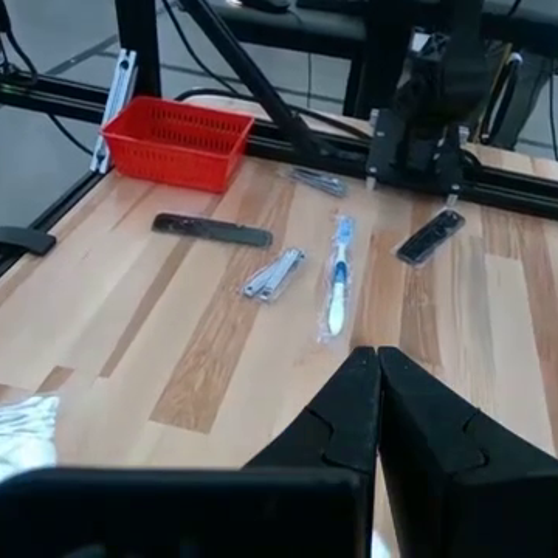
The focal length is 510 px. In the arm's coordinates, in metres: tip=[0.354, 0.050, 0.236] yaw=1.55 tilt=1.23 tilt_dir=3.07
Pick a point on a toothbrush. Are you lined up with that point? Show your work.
Toothbrush: at (344, 233)
Spot straight below the gripper: below the picture
Gap right in the picture ≈ 0.038 m
Gap up in the picture ≈ 0.386 m
Picture right, in the arm's axes = (cos(yaw), sin(yaw)) = (cos(1.55), sin(1.55)) = (0.021, 1.000)
Picture up, in the arm's axes = (-sin(yaw), cos(yaw)) = (-1.000, 0.021)
Move = gap right · picture right + gap up · picture up = 0.038 · (0.021, 1.000) + 0.386 · (-1.000, 0.021) = (-0.385, 0.046) m
Target = tip + move = (0.354, 0.050) + (-0.385, 0.046) = (-0.031, 0.096) m
Length of the move = √((-0.385)² + 0.046²) = 0.388 m
Lined up (within 0.02 m)? 0.388 ≥ 0.02, so no
